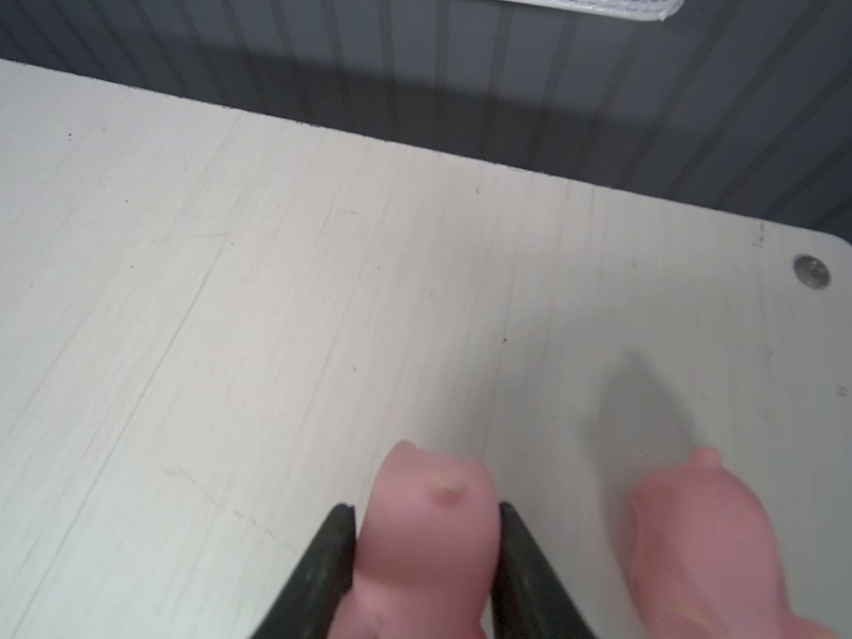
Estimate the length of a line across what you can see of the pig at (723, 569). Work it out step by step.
Actual span ≈ 3.6 cm
Edge pixels: (640, 617), (775, 540)
Apparent span = √((775 − 640)² + (617 − 540)²) = 155 px
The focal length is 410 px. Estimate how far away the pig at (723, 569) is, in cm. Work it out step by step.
Depth = focal length × actual span ÷ apparent span = 410 × 3.6 ÷ 155 = 9.5 cm
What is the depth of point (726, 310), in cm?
14.5
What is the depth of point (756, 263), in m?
0.153
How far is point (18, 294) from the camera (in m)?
0.152
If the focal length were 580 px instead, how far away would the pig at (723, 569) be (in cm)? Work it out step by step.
Depth = focal length × actual span ÷ apparent span = 580 × 3.6 ÷ 155 = 13.5 cm
